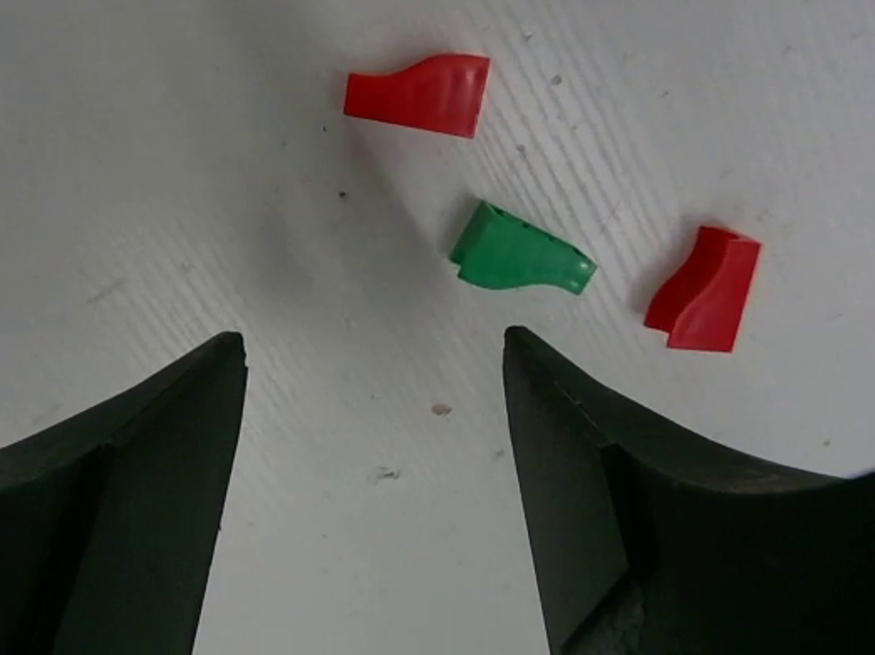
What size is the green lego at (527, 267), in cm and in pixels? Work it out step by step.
Actual size: about 3.4 cm
Edge pixels: (462, 235), (579, 293)
Size in the image = sqrt((579 - 462)^2 + (293 - 235)^2) = 131 px
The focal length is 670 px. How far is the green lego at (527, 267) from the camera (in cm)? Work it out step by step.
Distance = focal length * actual size / size in the image = 670 * 3.4 / 131 = 17.4 cm
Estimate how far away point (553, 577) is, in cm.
10.4
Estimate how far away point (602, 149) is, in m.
0.177
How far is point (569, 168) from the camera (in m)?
0.178
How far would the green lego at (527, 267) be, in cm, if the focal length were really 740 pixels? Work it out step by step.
Distance = focal length * actual size / size in the image = 740 * 3.4 / 131 = 19.2 cm
